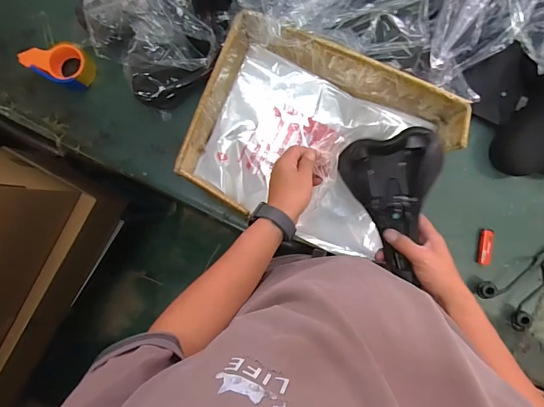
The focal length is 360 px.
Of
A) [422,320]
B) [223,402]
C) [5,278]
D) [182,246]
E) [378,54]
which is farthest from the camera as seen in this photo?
[182,246]

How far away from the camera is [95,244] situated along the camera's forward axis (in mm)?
1045

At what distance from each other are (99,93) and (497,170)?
89.3 centimetres

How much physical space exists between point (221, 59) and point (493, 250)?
674 millimetres

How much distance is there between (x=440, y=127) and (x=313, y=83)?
0.252 meters

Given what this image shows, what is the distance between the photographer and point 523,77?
2.510 ft

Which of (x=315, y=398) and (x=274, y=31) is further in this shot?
(x=274, y=31)

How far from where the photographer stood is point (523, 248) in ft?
2.553

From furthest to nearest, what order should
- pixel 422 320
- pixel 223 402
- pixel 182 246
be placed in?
pixel 182 246 > pixel 422 320 > pixel 223 402

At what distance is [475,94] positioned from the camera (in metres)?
0.765

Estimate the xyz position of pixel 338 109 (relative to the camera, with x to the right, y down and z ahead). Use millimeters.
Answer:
(132, -188, 724)

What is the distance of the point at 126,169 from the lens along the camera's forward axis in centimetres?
80.0

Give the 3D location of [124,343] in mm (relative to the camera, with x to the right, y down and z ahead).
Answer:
(-150, 142, 363)

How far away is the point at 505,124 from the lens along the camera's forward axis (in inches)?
30.70

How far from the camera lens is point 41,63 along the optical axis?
750 mm

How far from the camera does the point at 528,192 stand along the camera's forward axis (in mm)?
782

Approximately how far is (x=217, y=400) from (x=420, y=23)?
0.642 m

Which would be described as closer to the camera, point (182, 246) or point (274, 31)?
point (274, 31)

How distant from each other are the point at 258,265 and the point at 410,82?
37.5 centimetres

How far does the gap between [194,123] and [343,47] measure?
268 mm

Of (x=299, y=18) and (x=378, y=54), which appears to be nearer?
(x=299, y=18)

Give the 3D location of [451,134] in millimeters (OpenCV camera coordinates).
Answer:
(299, -116, 611)

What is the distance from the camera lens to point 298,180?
0.551 meters
